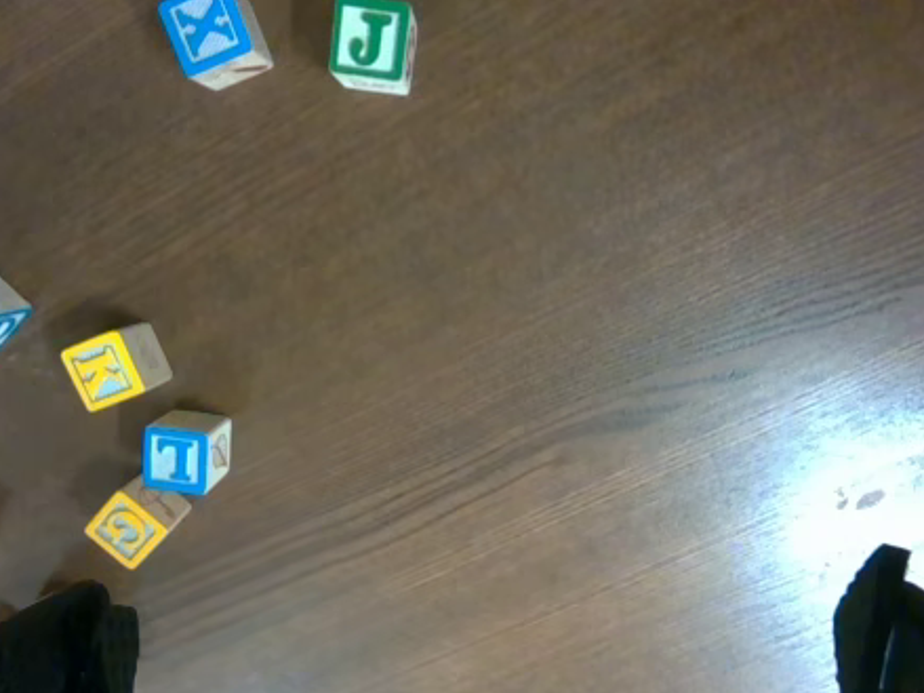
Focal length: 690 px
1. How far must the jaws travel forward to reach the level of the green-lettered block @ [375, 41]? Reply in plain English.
For the fingertips to be even with the green-lettered block @ [375, 41], the arm must advance 23.4 cm.
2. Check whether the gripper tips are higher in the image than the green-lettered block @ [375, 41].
No.
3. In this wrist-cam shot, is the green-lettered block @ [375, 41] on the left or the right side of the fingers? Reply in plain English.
With respect to the fingers, the green-lettered block @ [375, 41] is located on the left.
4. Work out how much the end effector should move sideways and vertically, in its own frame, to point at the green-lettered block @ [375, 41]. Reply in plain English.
The in-plane displacement from the gripper axis to the green-lettered block @ [375, 41] amounts to 3.2 cm left and 8.0 cm up.
